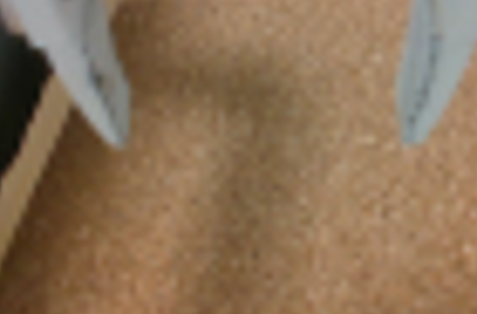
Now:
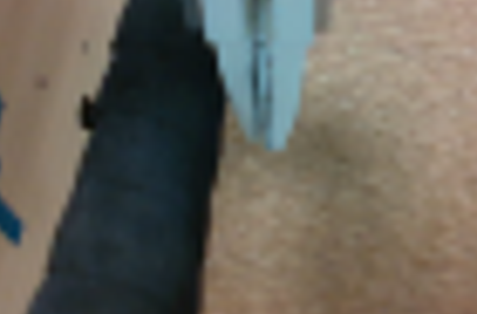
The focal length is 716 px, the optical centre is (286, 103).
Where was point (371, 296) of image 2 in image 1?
[132, 186]
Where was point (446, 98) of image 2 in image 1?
[236, 45]
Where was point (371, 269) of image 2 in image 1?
[139, 167]
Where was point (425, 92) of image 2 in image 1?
[222, 39]
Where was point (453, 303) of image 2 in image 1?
[189, 192]
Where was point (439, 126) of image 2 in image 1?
[223, 65]
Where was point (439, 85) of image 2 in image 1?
[234, 34]
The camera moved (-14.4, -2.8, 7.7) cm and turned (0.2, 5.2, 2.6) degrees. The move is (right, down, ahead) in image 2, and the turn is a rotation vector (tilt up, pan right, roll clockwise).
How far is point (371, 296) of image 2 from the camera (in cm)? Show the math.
In image 1: (132, 186)
Lens distortion: small
Corrected for the turn = (132, 186) rotated by (-0.2, -5.2, -2.6) degrees = (67, 199)
Parallax in x = 67 − 371 = -304 px
Pixels from centre = 67 − 286 = -219 px
Depth = (focal length × move right − pixels from centre × move ahead) / parallax = (716 × (-14.4) − (-219) × 7.7) / (-304) = (-10310.4 − (-1686.3)) / (-304) = -8624.1 / (-304) = 28.4 cm
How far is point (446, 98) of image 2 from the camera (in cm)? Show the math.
In image 1: (236, 45)
Lens distortion: small
Corrected for the turn = (236, 45) rotated by (-0.2, -5.2, -2.6) degrees = (168, 51)
Parallax in x = 168 − 446 = -278 px
Pixels from centre = 168 − 286 = -118 px
Depth = (focal length × move right − pixels from centre × move ahead) / parallax = (716 × (-14.4) − (-118) × 7.7) / (-278) = (-10310.4 − (-908.6)) / (-278) = -9401.8 / (-278) = 33.8 cm
